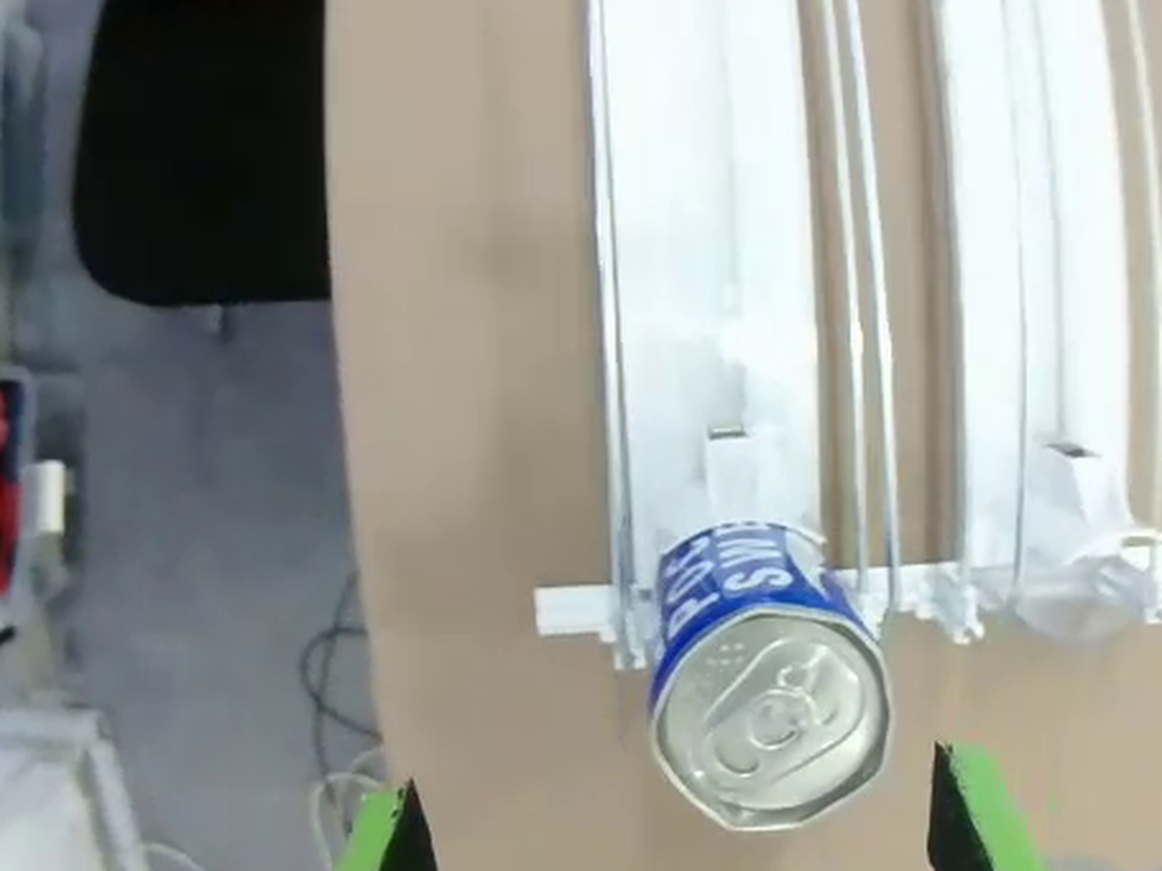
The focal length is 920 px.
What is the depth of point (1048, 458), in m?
0.289
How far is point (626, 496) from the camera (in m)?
0.317
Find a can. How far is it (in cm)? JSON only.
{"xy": [772, 713], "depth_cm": 18.8}
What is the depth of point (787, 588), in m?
0.193
